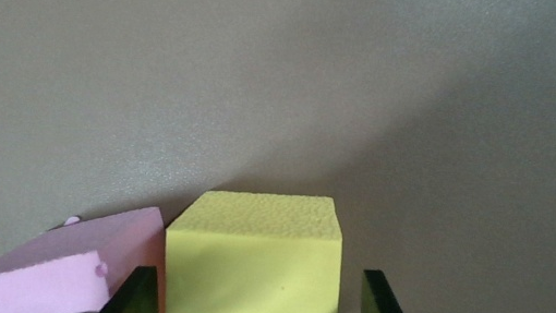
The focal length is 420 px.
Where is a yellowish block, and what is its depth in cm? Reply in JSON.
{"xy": [254, 259], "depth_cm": 14.2}
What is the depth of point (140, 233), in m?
0.178
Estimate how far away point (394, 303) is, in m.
0.129
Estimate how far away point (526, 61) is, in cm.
18.9
